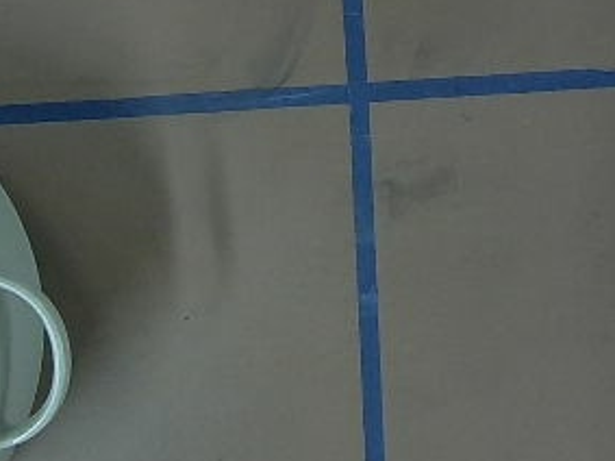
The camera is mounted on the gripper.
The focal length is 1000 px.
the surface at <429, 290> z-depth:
0.507 metres
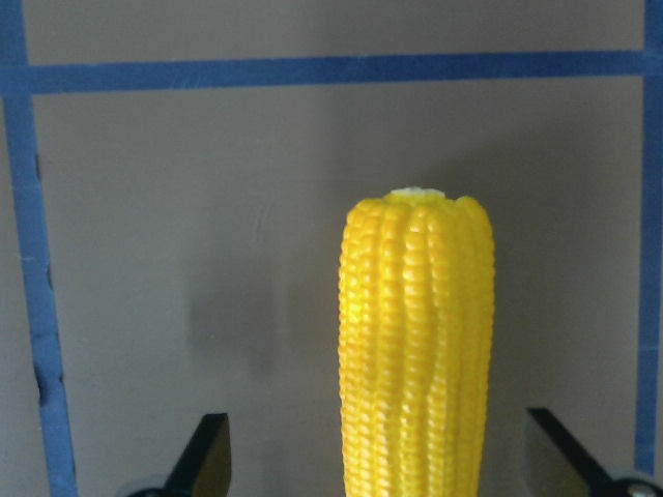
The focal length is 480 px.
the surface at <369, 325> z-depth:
0.149 metres
